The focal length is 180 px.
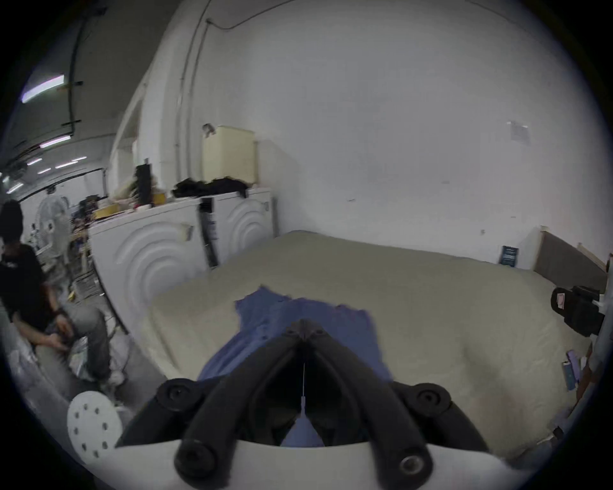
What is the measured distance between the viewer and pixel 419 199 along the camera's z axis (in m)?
1.007

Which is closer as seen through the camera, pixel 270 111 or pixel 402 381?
pixel 402 381

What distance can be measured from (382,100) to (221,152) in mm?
1155

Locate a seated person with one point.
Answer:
[33,291]

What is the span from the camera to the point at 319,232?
1406 millimetres

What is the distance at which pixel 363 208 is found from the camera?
119.8 cm

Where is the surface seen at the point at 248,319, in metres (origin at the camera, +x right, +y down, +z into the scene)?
(-0.175, 0.220, 0.496)

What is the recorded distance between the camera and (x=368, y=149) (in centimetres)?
105.4

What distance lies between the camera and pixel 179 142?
123.6 cm

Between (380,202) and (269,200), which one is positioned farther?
(269,200)

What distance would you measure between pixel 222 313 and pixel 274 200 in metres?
1.152

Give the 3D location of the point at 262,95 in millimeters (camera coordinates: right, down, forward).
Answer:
(-389, -1334, 1212)

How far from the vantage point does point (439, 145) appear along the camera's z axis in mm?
830

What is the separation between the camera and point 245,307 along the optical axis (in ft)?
1.809

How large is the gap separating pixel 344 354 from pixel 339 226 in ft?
4.178

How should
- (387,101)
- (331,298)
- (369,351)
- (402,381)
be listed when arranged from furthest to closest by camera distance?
(387,101) → (331,298) → (369,351) → (402,381)

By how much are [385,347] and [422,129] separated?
1.231m

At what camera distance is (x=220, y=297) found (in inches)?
23.34
